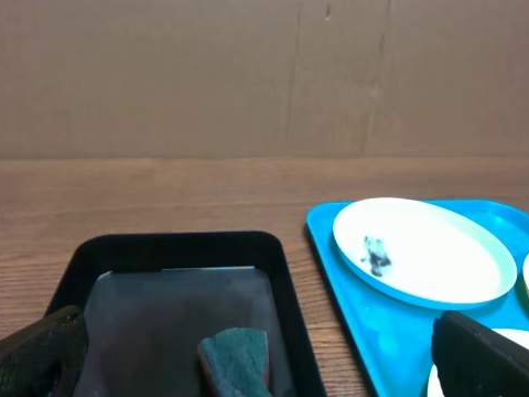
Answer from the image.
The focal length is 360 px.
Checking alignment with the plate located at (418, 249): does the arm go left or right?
Right
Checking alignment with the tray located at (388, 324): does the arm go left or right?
Right
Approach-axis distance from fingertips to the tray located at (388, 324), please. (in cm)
16.6 cm
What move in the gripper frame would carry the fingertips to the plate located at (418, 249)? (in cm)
Right: 18.1 cm, down: 16.1 cm and forward: 27.5 cm
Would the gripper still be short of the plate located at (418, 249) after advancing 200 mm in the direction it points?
Yes
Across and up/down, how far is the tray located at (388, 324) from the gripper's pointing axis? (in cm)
Right: 11.3 cm and down: 16.7 cm
